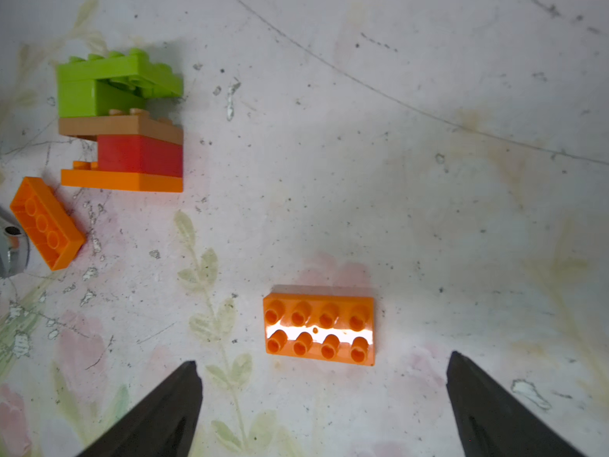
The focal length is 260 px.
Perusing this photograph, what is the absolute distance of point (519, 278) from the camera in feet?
0.385

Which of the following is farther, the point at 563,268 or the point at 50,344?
the point at 50,344

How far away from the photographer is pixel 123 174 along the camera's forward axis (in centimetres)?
15.3

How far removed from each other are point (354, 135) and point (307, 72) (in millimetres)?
43

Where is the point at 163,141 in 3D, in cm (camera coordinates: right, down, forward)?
(-8.4, -4.9, 16.2)

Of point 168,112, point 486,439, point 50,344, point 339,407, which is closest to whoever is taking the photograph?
point 486,439

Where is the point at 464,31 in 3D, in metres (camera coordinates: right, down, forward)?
(0.075, -0.086, 0.116)

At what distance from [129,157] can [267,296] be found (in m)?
0.106

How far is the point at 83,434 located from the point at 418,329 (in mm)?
292

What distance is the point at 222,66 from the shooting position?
162 mm

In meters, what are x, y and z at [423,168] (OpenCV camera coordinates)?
(0.060, -0.028, 0.128)

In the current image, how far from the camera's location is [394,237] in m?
0.135

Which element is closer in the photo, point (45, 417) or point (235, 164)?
point (235, 164)

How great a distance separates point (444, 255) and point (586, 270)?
5.8 centimetres

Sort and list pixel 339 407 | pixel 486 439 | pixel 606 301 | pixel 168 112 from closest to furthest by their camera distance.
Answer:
pixel 486 439
pixel 606 301
pixel 339 407
pixel 168 112

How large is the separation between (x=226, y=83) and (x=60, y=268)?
0.612ft

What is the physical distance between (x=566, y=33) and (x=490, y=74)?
0.031m

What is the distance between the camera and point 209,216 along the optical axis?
6.88 inches

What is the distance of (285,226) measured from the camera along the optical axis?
0.157 m

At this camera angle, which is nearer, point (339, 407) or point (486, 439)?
point (486, 439)

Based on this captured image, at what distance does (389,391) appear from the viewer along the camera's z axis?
0.144 meters

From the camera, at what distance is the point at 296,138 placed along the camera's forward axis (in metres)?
0.150

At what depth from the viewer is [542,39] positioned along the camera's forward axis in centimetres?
10.6
